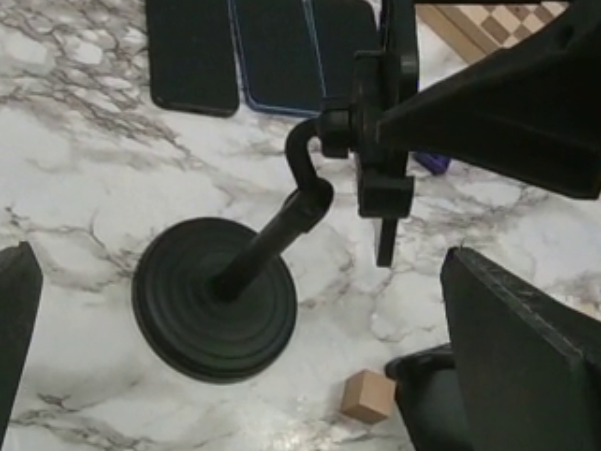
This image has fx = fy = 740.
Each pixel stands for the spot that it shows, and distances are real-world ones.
How far do you reckon pixel (251, 270) is from pixel (195, 60)?
Answer:
8.2 inches
Pixel (483, 193) to pixel (401, 141), how far?
Answer:
16.1 inches
nearer the camera? pixel (251, 270) or pixel (178, 45)
Answer:
pixel (251, 270)
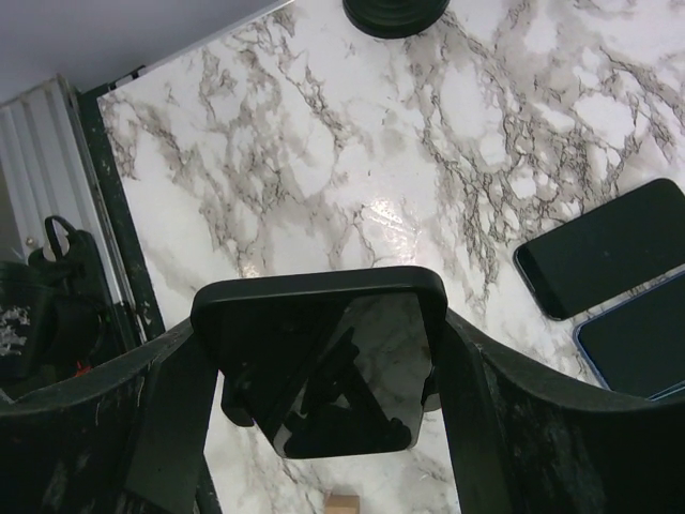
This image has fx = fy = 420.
How far do you reckon pixel (611, 181) is from pixel (232, 180)?
Answer:
13.8 inches
Pixel (473, 426) to pixel (478, 284), how far?
Answer:
11.0 inches
nearer the camera? pixel (116, 228) or pixel (478, 284)
Answer:
pixel (478, 284)
